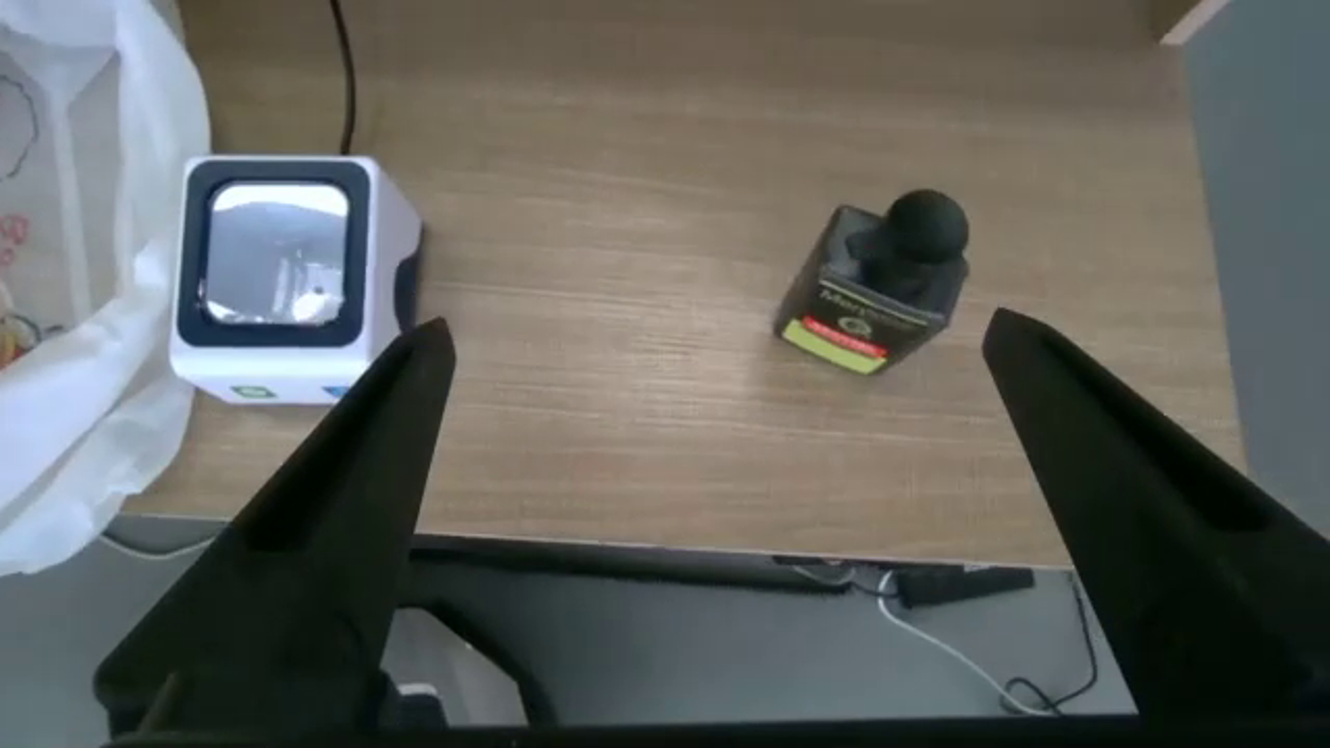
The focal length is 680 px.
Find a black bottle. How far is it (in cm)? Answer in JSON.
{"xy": [869, 302], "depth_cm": 28.8}
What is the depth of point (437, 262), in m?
0.387
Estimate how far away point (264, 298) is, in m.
0.316
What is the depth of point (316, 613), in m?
0.072
